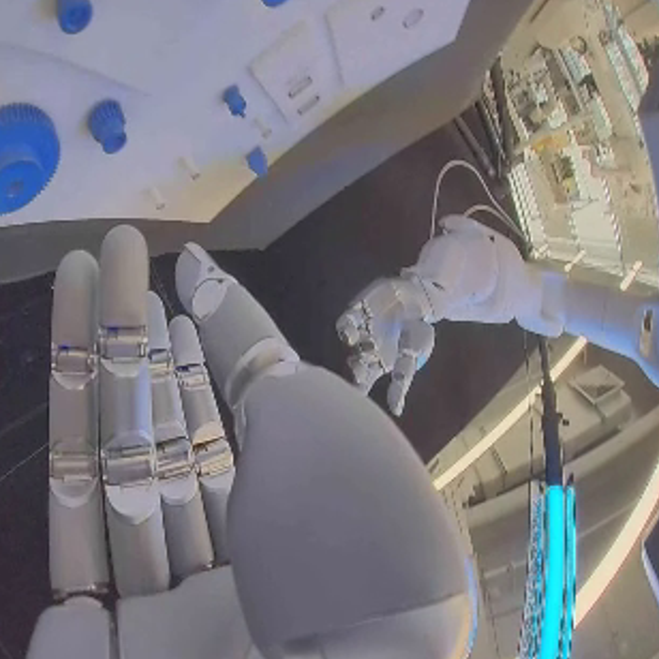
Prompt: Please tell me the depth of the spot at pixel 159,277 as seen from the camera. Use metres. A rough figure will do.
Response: About 0.86 m.

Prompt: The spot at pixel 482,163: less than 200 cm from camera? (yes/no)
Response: Yes

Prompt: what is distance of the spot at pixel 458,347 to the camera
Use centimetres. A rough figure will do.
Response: Roughly 128 cm from the viewpoint.

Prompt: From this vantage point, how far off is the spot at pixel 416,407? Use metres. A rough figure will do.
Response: The depth is 1.24 m.

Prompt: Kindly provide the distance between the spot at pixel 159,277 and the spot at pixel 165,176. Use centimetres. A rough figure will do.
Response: Somewhere around 76 cm.

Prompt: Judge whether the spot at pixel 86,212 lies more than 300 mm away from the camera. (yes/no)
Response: No

